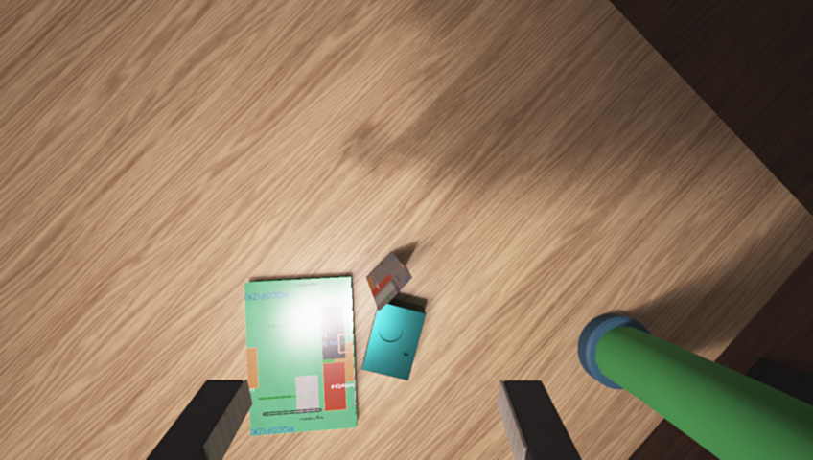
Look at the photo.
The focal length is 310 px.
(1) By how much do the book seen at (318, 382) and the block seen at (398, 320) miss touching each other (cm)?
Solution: 1.0cm.
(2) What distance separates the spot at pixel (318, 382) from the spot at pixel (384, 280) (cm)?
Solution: 15.2cm.
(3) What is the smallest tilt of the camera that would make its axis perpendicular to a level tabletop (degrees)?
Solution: 4°.
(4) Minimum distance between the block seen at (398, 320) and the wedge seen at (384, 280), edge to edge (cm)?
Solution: 0.4cm.
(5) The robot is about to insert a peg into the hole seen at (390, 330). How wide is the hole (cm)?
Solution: 2.7cm.
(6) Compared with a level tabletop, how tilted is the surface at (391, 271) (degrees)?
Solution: 75°.
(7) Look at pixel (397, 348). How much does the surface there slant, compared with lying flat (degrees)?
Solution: 0°.
